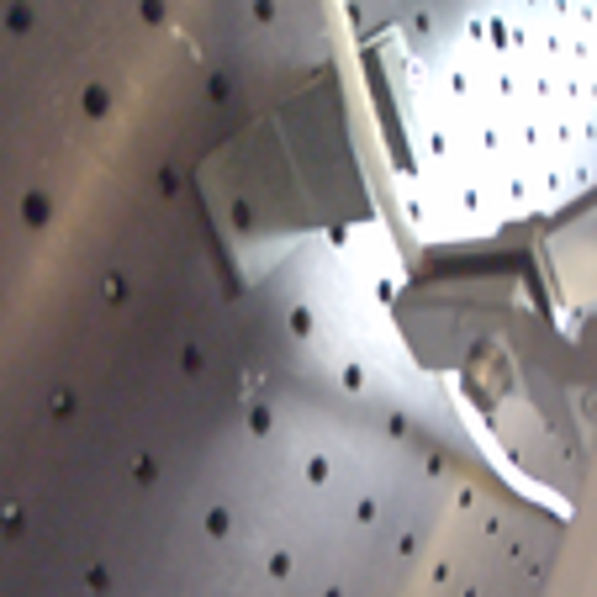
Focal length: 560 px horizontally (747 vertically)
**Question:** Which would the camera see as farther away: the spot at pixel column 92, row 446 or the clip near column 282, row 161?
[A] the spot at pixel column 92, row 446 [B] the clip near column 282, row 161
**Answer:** B

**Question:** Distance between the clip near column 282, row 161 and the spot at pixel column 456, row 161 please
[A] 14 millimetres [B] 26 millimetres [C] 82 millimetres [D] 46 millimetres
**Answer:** C

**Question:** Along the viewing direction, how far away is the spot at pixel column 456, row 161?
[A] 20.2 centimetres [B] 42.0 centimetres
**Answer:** A

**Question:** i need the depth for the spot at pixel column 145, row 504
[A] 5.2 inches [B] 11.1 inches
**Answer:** A

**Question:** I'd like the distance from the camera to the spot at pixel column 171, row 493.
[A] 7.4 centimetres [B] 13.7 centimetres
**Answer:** B

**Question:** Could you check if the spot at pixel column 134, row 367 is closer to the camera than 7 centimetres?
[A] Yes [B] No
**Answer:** B

